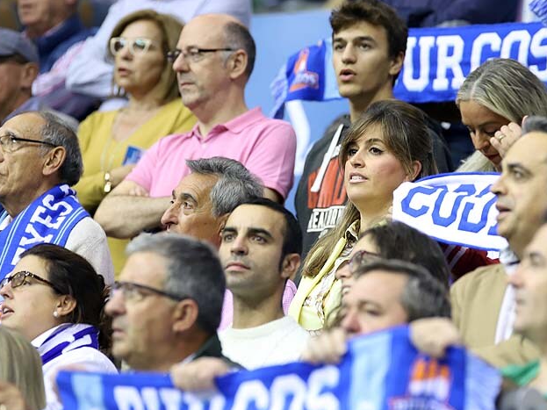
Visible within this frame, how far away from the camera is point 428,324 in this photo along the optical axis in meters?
7.38

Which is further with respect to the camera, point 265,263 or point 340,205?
point 340,205

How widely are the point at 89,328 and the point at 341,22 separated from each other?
3.06m

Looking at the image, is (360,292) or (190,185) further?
(190,185)

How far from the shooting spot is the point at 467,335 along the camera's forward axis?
365 inches

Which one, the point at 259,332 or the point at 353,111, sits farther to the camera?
the point at 353,111

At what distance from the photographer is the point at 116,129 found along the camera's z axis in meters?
15.8

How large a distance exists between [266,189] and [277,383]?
5.67 meters

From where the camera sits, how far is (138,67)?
15505mm

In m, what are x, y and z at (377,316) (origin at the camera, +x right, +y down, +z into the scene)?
(0.26, 0.27, 8.23)

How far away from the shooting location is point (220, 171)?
1269cm

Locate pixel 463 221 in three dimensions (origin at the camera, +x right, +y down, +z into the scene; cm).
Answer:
(62, 5, 1094)

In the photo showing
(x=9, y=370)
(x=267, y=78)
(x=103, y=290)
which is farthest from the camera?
(x=267, y=78)

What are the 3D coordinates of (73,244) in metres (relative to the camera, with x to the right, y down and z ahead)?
(-0.77, 0.15, 12.89)

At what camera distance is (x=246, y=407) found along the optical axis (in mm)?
8017

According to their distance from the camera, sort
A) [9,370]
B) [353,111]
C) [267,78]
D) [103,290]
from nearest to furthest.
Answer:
1. [9,370]
2. [103,290]
3. [353,111]
4. [267,78]

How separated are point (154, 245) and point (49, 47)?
9511mm

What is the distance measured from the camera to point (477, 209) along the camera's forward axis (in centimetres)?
1091

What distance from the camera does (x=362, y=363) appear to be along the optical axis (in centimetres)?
760

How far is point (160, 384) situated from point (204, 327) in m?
1.02

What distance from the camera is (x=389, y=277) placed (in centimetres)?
835

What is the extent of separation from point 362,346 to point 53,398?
9.33ft

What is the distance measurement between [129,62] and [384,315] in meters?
7.41
